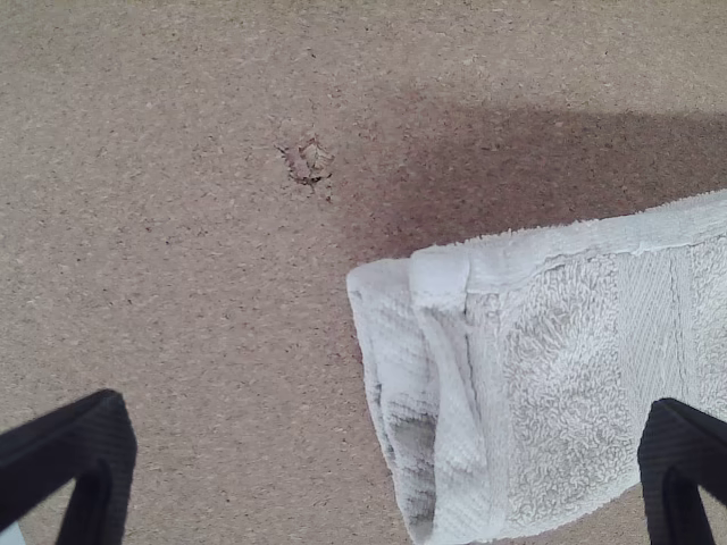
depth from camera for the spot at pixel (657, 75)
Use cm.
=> 18.1 centimeters
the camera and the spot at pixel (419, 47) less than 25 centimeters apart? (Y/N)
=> Y
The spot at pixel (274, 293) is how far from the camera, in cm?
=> 17.2 centimeters
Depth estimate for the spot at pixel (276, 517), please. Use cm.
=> 18.2 centimeters
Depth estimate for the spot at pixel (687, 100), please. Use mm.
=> 183 millimeters
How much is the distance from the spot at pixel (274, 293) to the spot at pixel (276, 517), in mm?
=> 71 millimeters
